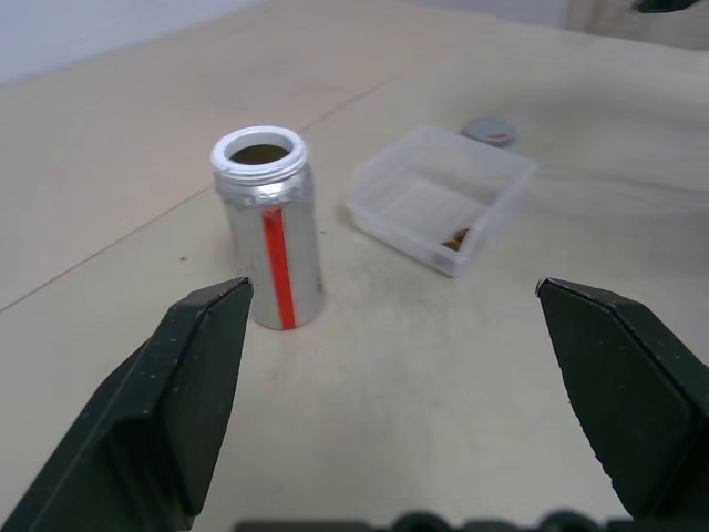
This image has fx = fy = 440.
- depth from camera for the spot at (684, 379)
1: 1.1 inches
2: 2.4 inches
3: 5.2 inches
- 2: 2.4 inches
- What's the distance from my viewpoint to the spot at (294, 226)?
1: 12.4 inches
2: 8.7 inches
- 2: 8.7 inches
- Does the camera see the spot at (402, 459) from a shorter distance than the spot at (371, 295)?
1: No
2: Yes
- 2: Yes
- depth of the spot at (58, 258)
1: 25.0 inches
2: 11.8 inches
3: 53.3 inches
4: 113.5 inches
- 2: 11.8 inches
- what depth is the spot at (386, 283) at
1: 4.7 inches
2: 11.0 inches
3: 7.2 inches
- 2: 11.0 inches
